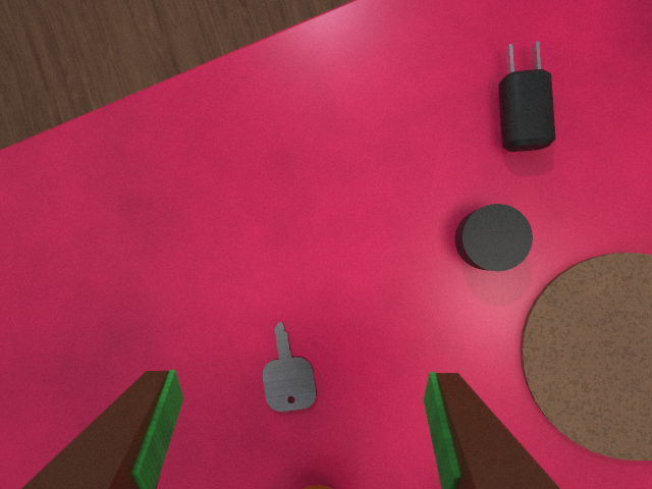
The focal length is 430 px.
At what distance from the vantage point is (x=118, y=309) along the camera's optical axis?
0.807ft

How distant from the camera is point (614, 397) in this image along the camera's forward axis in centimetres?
21.1

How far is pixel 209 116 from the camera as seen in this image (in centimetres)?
24.3

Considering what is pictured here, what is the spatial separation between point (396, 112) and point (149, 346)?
190mm

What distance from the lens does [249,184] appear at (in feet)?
0.79

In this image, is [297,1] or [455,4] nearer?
[455,4]

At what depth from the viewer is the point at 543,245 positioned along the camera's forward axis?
22.1 cm

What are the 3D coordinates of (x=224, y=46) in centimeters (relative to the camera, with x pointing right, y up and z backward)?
(-22.7, 44.4, -96.0)

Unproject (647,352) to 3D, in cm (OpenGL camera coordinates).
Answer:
(15.8, -5.3, -21.0)

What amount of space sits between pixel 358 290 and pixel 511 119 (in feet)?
0.38

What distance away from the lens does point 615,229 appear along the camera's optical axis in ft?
0.71

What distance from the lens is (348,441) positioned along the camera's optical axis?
229 millimetres

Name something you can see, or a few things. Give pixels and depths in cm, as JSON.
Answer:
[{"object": "cap", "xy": [494, 237], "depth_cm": 20.4}, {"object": "key", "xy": [288, 377], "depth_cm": 23.0}, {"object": "coaster", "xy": [595, 354], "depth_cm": 21.3}, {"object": "plug", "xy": [527, 106], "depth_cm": 20.7}]

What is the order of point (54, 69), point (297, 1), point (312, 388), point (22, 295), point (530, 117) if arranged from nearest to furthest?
point (530, 117), point (312, 388), point (22, 295), point (297, 1), point (54, 69)

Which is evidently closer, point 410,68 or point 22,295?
point 410,68

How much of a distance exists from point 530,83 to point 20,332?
1.021 feet

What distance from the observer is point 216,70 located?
0.24 meters

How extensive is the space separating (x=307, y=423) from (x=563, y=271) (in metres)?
0.16
